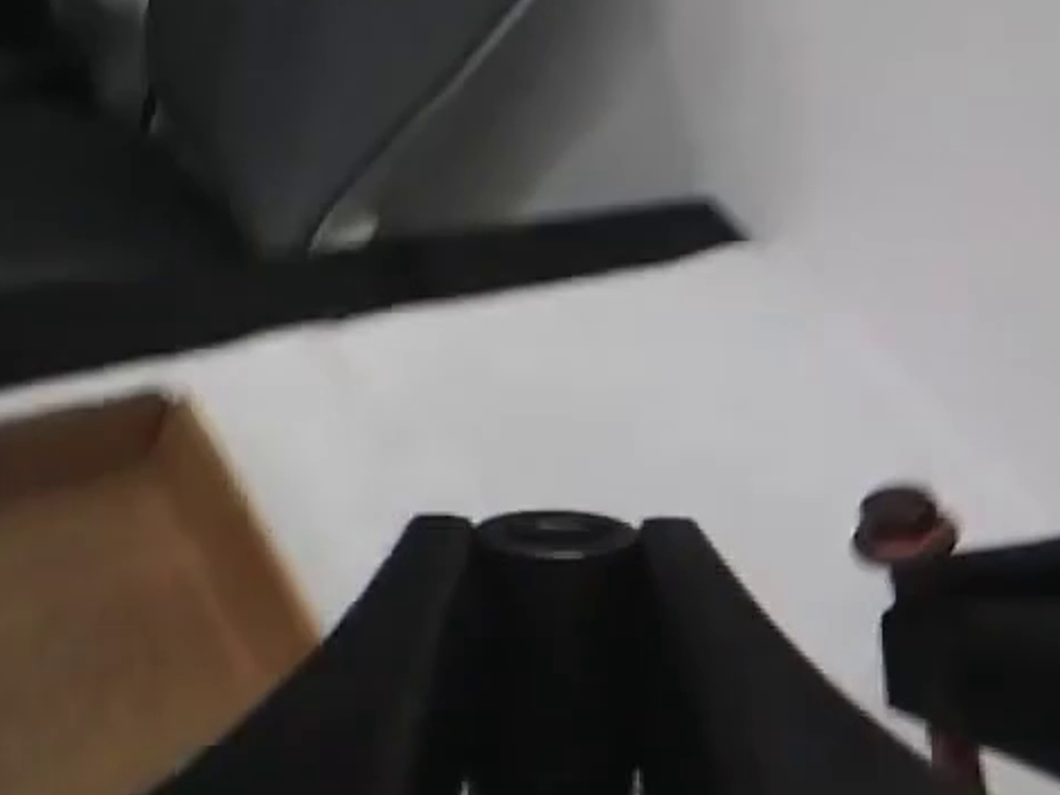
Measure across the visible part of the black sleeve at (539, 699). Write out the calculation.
Actual size ≈ 1.5 cm
Edges: (474, 697), (636, 703)
Size in the image = √((636 - 474)² + (703 - 697)²) = 162 px
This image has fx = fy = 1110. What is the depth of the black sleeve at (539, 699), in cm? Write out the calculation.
Depth = focal length × actual size / size in the image = 1110 × 1.5 / 162 = 10.3 cm
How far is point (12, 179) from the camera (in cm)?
101.2
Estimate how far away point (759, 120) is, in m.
0.830
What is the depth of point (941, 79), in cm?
71.8
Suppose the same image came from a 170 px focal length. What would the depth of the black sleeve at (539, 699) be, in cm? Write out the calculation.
Depth = focal length × actual size / size in the image = 170 × 1.5 / 162 = 1.6 cm
